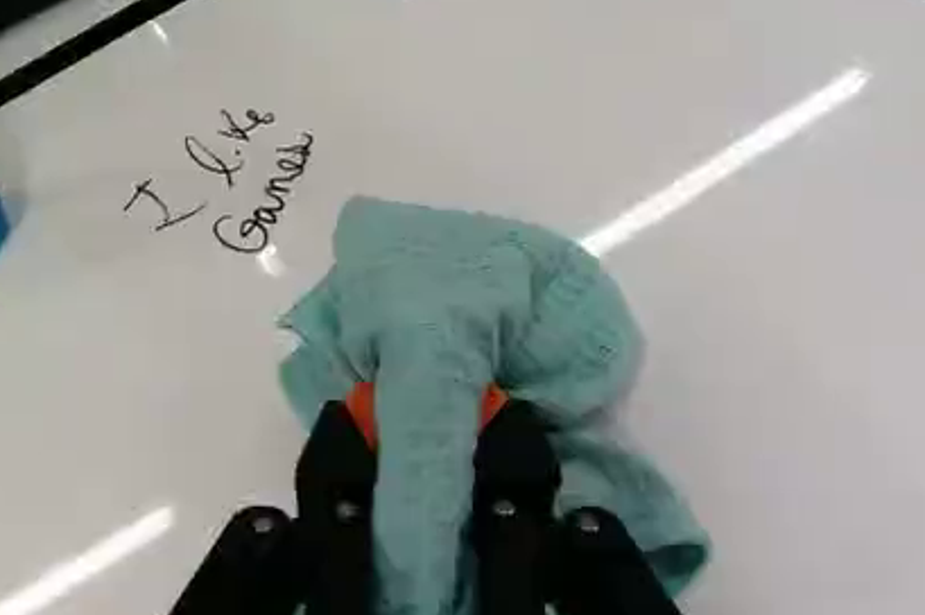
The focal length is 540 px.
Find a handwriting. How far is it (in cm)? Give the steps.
Location: (247, 238)
Endpoints: (229, 247), (311, 151)
Size in the image = sqrt((311 - 229)^2 + (247 - 151)^2) = 126 px
Real size ≈ 7.9 cm
Depth = focal length * real size / size in the image = 540 * 7.9 / 126 = 33.9 cm
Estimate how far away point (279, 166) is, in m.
0.340
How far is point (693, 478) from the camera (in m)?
0.210
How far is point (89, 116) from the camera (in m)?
0.405
